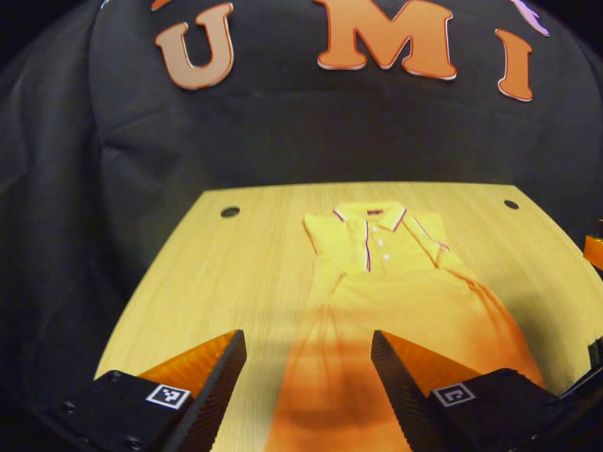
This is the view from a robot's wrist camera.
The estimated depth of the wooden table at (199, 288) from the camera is 0.350 meters.
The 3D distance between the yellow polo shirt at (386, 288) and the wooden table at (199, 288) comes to 0.283 meters.
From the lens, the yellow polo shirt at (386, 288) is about 0.319 meters away.
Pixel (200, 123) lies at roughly 0.579 meters from the camera.
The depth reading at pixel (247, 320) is 0.294 meters.
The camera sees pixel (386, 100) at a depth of 0.510 meters.
